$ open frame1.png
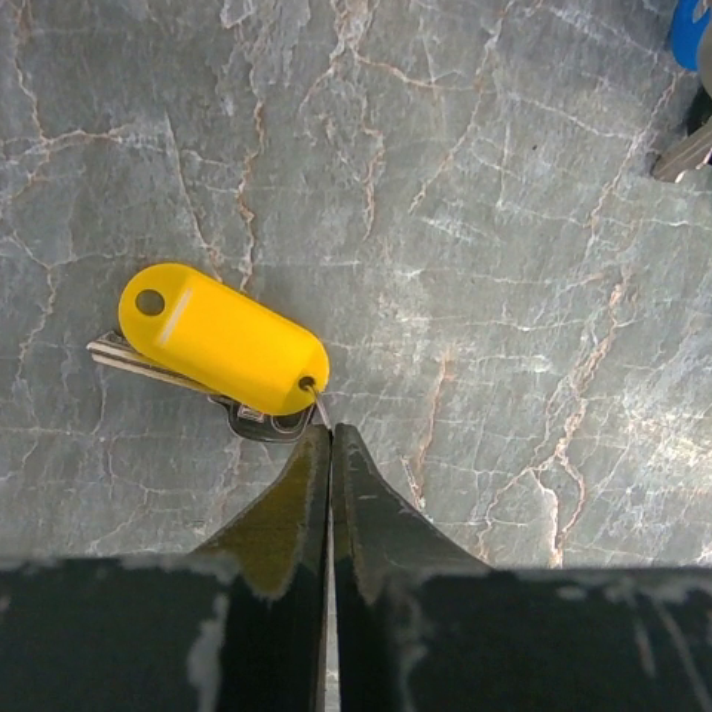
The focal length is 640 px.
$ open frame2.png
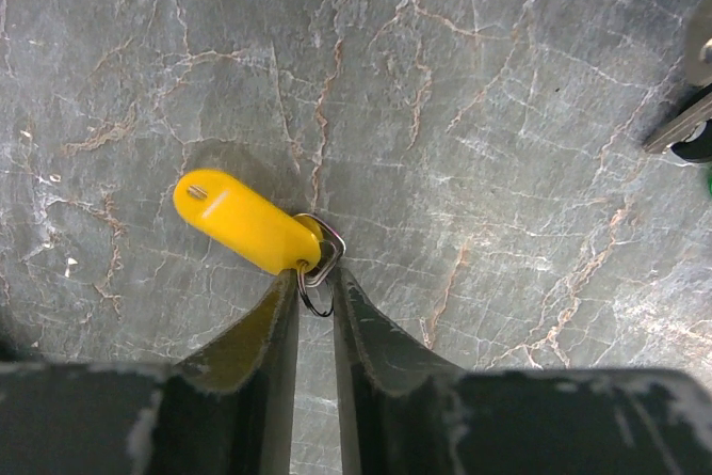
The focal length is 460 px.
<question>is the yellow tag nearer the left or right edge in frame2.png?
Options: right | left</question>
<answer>left</answer>
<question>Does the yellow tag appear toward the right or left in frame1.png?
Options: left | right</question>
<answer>left</answer>
